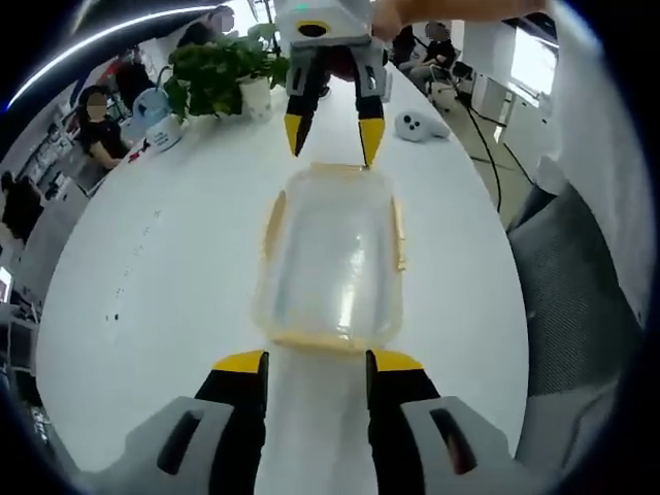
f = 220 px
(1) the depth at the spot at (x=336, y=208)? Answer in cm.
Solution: The spot at (x=336, y=208) is at a depth of 28.7 cm.
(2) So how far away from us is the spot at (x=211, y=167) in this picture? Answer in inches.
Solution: In camera coordinates, the spot at (x=211, y=167) has a depth of 14.7 in.
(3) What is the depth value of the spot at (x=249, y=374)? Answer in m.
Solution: Seen from the camera, the spot at (x=249, y=374) lies at a depth of 0.082 m.
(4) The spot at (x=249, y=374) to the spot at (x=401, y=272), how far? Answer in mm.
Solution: The vector from the spot at (x=249, y=374) to the spot at (x=401, y=272) has a length of 194 mm.
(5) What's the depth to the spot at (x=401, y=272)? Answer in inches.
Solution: From the lens, the spot at (x=401, y=272) is about 9.2 in away.
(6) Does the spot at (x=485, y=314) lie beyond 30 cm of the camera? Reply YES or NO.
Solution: NO.
